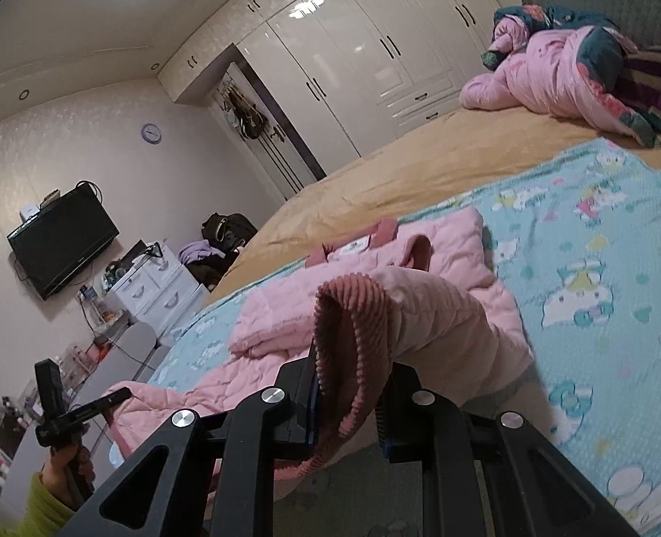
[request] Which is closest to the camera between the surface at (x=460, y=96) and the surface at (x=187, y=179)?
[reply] The surface at (x=460, y=96).
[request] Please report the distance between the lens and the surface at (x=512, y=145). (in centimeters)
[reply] ~68 centimeters.
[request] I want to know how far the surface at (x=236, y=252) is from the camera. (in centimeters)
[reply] ~220 centimeters.
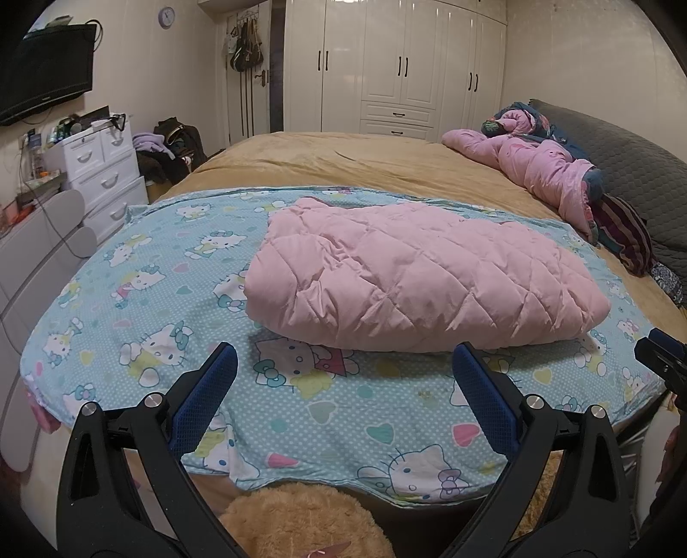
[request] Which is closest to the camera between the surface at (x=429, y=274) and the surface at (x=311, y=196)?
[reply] The surface at (x=429, y=274).
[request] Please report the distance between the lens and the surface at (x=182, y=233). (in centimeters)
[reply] ~51 centimeters.
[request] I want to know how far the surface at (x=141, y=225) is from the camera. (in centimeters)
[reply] ~53 centimeters.
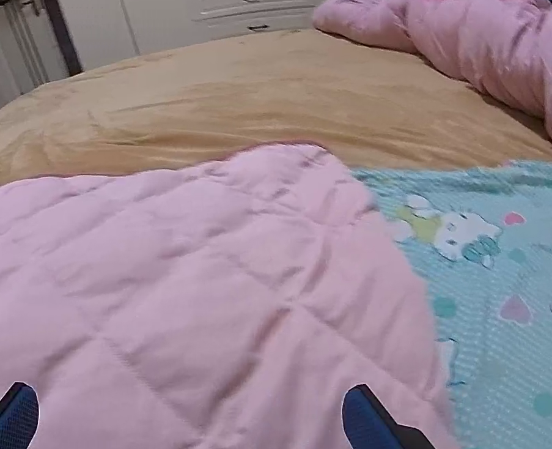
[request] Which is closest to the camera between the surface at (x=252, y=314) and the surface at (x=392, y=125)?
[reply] The surface at (x=252, y=314).
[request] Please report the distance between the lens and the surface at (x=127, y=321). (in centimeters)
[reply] ~16 centimeters.
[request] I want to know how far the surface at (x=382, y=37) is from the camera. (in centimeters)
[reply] ~104 centimeters.
